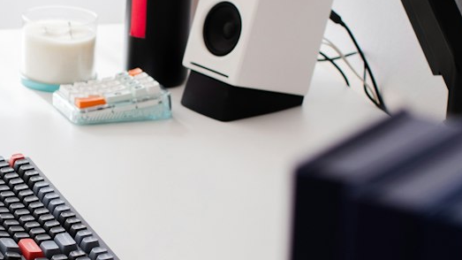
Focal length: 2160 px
(1) is the candle in glass jar over 0.1 feet wide
Answer yes or no.
Solution: Yes.
(2) Say how far the monitor stand near (439,33) is from the mechanical keyboard near (26,238).
Solution: About 2 feet.
